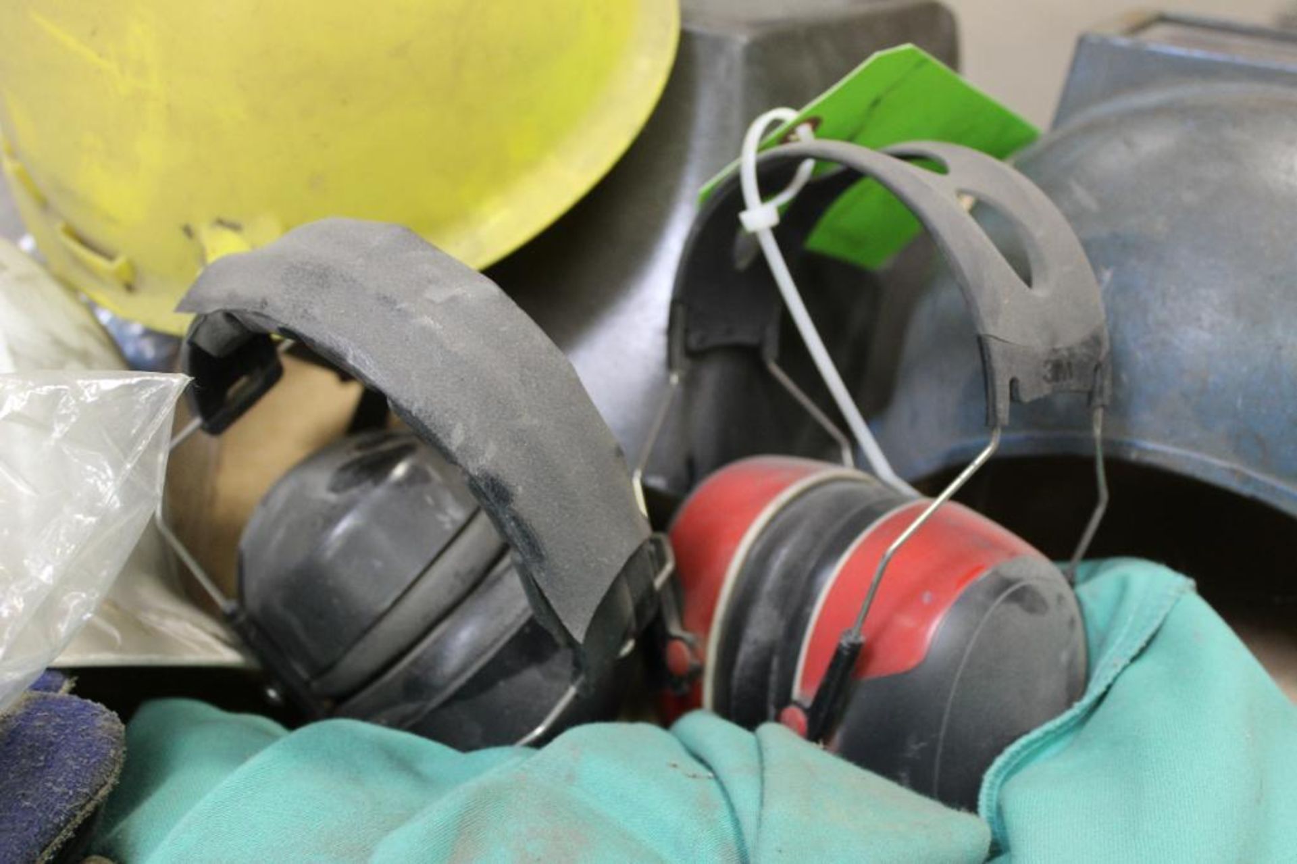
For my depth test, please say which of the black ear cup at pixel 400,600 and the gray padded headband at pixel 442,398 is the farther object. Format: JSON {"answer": "black ear cup"}
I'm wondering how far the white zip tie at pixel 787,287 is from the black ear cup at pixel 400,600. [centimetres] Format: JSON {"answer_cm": 17}
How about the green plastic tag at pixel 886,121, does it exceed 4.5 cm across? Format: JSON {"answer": true}
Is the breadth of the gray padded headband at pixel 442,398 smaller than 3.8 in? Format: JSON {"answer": true}
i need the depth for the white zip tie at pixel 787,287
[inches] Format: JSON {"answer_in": 23}
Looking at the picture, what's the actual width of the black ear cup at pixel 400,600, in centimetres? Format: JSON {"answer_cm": 8}
